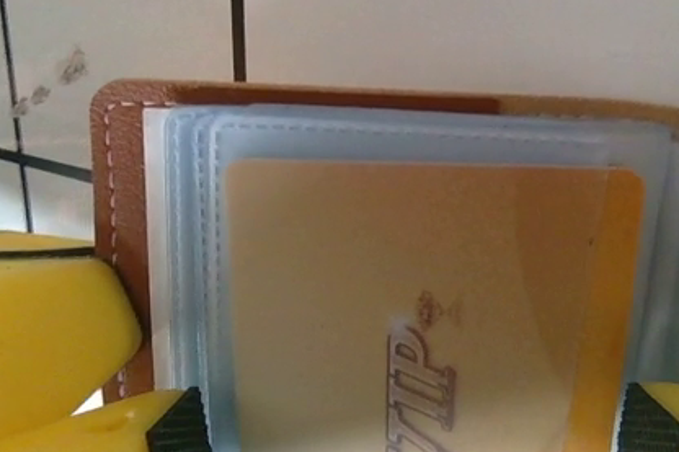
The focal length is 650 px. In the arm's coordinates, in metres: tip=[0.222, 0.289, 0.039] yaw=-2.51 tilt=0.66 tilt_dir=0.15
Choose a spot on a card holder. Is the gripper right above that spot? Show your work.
Card holder: pixel (129, 209)
Spot straight below the gripper: (412, 421)
Gap right in the image ≈ -0.036 m
Gap up in the image ≈ 0.031 m
Image right, in the arm's axes = (cos(yaw), sin(yaw)) = (cos(-2.51), sin(-2.51)) = (-0.807, -0.590)
Image up, in the arm's axes = (-sin(yaw), cos(yaw)) = (0.590, -0.807)
Move = gap right × image right + gap up × image up = -0.036 × (-0.807, -0.590) + 0.031 × (0.590, -0.807) = (0.047, -0.004) m
Target = tip + move = (0.222, 0.289) + (0.047, -0.004) = (0.269, 0.285) m
Length of the move = √(0.047² + (-0.004)²) = 0.047 m
Lined up (within 0.02 m)? 0.047 ≥ 0.02, so no
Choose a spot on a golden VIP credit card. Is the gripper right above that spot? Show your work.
Golden VIP credit card: pixel (415, 307)
Spot straight below the gripper: (412, 421)
Gap right in the image ≈ 0.002 m
Gap up in the image ≈ 0.018 m
Image right, in the arm's axes = (cos(yaw), sin(yaw)) = (cos(-2.51), sin(-2.51)) = (-0.807, -0.590)
Image up, in the arm's axes = (-sin(yaw), cos(yaw)) = (0.590, -0.807)
Move = gap right × image right + gap up × image up = 0.002 × (-0.807, -0.590) + 0.018 × (0.590, -0.807) = (0.009, -0.016) m
Target = tip + move = (0.222, 0.289) + (0.009, -0.016) = (0.231, 0.273) m
Length of the move = √(0.009² + (-0.016)²) = 0.018 m
Lined up (within 0.02 m)? 0.018 < 0.02, so yes
